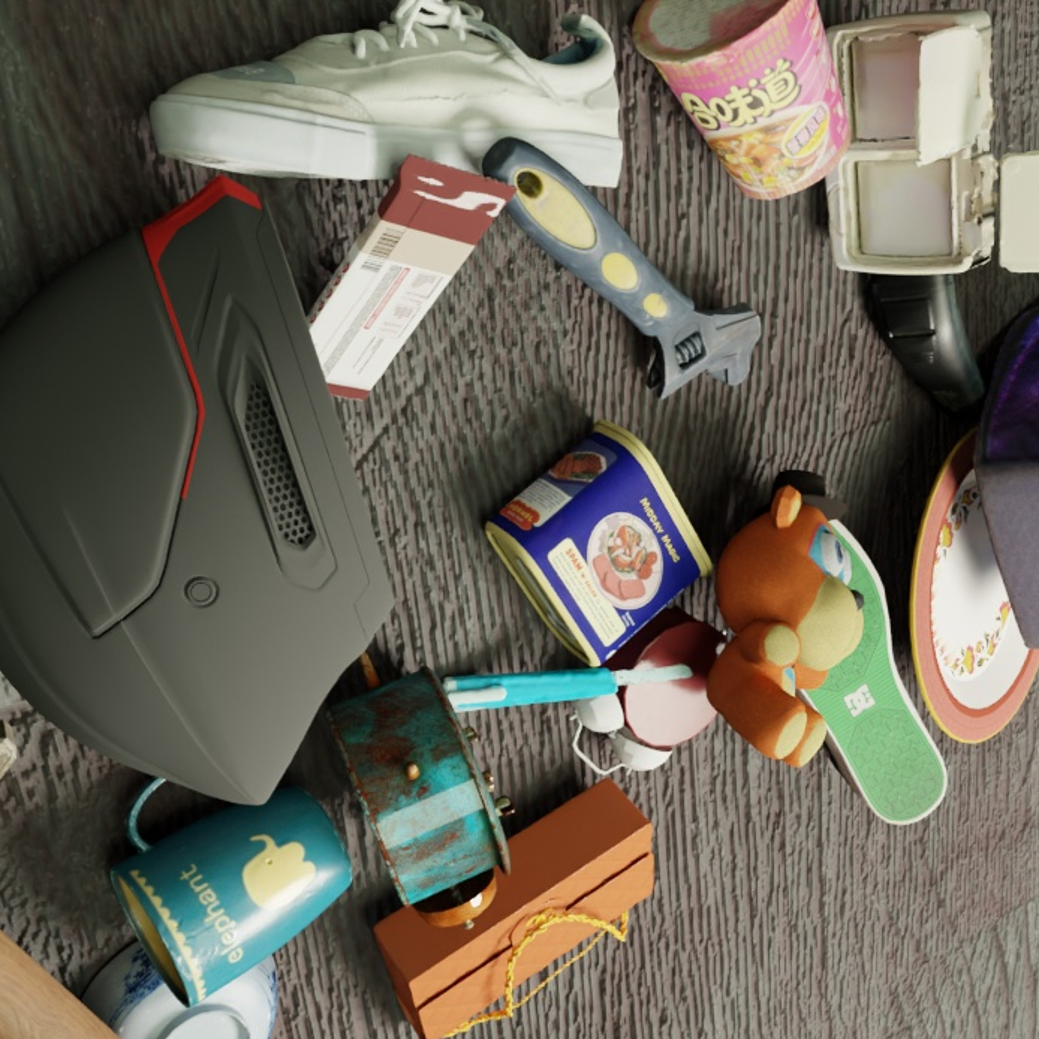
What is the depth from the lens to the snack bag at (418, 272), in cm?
64.5
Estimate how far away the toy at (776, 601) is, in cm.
82.1
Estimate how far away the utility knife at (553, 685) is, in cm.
80.5
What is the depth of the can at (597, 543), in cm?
79.3
